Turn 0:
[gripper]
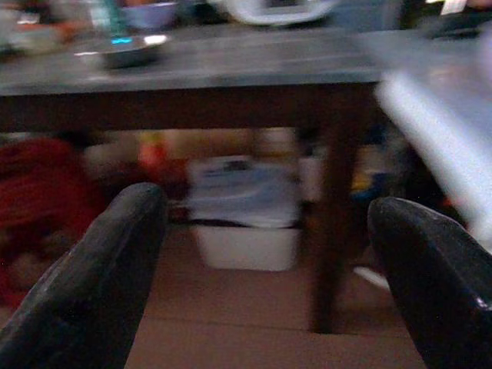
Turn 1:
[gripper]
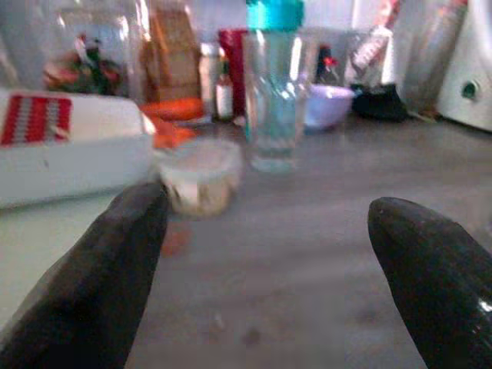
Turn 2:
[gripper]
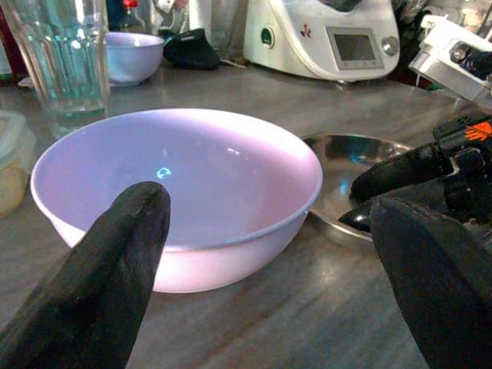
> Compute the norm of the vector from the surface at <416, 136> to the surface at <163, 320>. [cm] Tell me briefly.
I get 36.0 centimeters.
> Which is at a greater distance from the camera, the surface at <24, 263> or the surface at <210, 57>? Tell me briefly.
It's the surface at <210, 57>.
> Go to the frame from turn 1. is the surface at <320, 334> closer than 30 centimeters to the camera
yes
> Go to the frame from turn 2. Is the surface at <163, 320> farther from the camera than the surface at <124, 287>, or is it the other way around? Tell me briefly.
I'd go with the surface at <163, 320>.
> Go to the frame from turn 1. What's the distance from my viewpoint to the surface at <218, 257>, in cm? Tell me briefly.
Somewhere near 22.3 centimeters.
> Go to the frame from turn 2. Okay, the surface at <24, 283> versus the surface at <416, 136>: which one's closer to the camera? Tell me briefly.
The surface at <24, 283> sits closer.
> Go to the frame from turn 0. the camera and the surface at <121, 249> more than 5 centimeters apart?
yes
